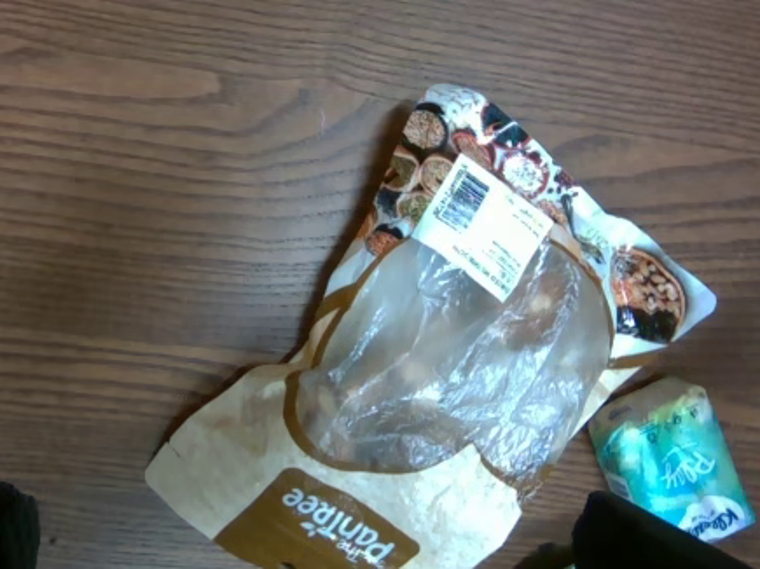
lateral gap from the gripper to the white sticker located at (483, 226) - right 0.070 meters
range to the bag located at (355, 468) from gripper tips - 0.131 meters
forward gripper travel left to the white sticker located at (483, 226) - 0.139 meters
